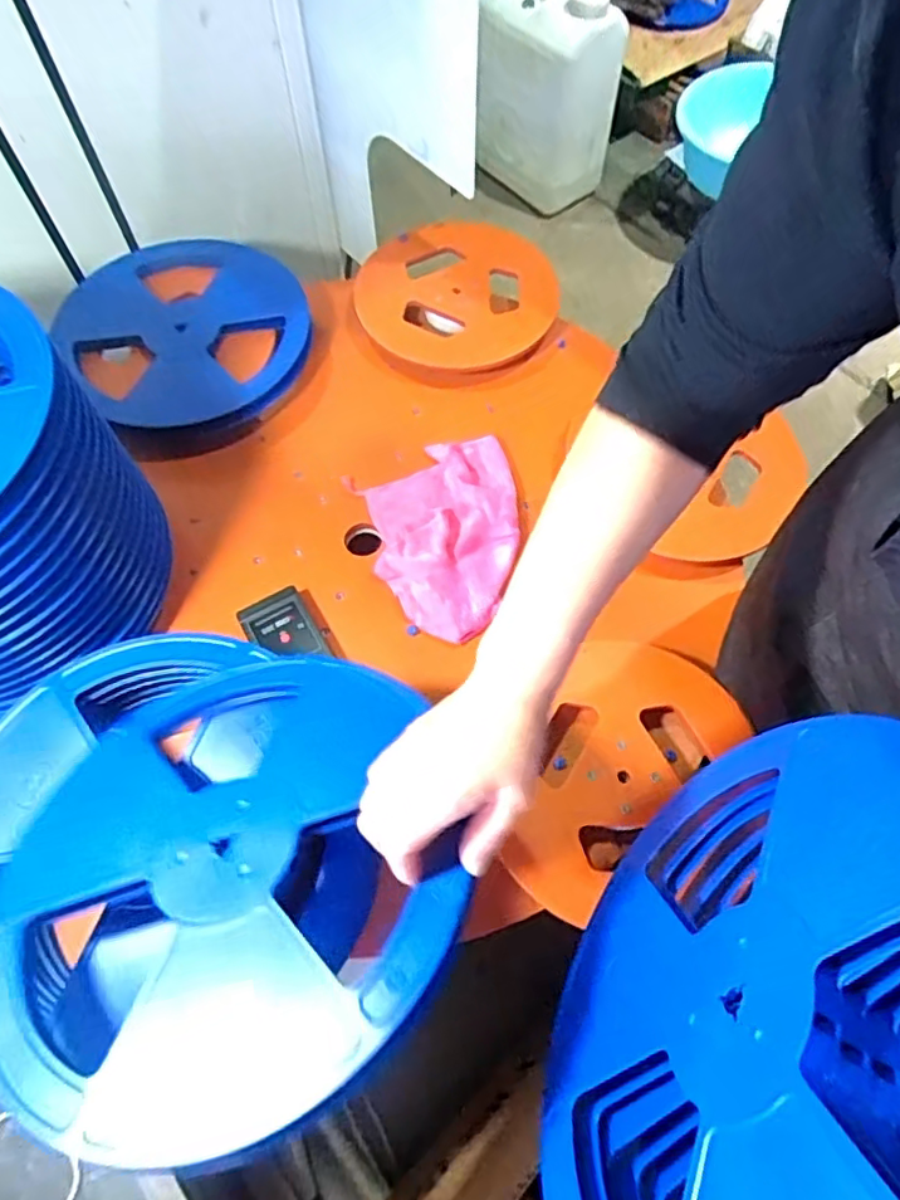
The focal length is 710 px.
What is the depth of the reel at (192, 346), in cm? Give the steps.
Edges: (50, 335), (312, 335)
True span ≈ 35.2 cm
Apparent span = 312 - 50 = 262 px
Depth = focal length · true span / apparent span = 710 · 35.2 / 262 = 95.4 cm
